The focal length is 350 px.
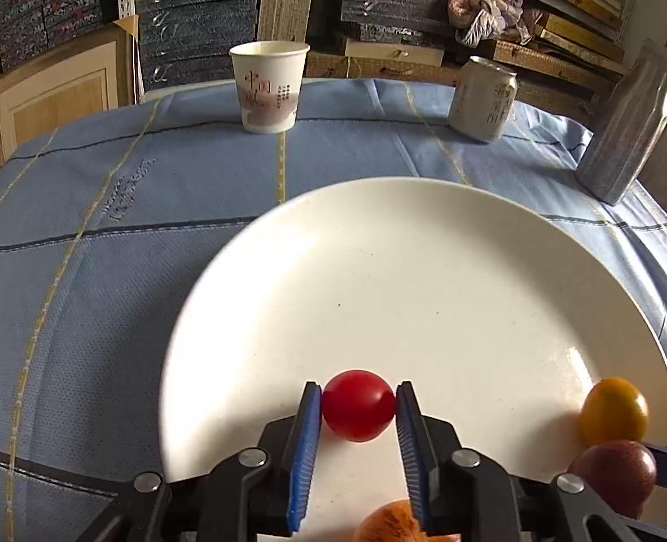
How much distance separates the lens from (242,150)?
28.8 centimetres

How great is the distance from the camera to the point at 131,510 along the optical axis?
0.174 ft

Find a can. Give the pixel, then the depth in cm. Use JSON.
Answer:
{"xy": [483, 99], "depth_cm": 30.9}

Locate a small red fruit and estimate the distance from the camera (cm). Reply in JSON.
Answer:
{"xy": [359, 405], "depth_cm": 11.3}

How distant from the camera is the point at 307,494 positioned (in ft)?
0.26

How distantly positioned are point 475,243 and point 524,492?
6.52 inches

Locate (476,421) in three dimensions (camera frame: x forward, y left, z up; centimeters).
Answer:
(13.7, -6.4, -6.7)

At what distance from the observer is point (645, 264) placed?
0.796 ft

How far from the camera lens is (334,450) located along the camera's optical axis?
4.89 inches

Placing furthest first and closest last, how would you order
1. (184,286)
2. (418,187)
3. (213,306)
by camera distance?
(418,187) > (184,286) > (213,306)

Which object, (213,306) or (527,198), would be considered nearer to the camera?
(213,306)

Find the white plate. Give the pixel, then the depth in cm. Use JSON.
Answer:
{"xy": [418, 252], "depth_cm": 20.0}

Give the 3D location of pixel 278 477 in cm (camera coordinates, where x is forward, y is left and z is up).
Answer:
(7.1, 1.4, -4.8)

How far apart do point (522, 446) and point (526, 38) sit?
131.7cm

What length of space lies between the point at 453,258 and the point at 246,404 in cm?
14.4

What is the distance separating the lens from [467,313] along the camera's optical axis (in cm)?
17.8

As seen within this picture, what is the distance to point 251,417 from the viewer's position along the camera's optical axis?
127 millimetres

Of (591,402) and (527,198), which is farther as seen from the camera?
(527,198)

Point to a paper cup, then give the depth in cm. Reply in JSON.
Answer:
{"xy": [268, 86], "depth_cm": 27.4}

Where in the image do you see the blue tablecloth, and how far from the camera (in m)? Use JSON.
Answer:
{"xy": [79, 252], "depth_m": 0.196}

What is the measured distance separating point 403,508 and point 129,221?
0.24 meters

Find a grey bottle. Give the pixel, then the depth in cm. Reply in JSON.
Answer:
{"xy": [627, 124], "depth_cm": 24.9}

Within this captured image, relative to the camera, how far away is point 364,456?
0.405 ft
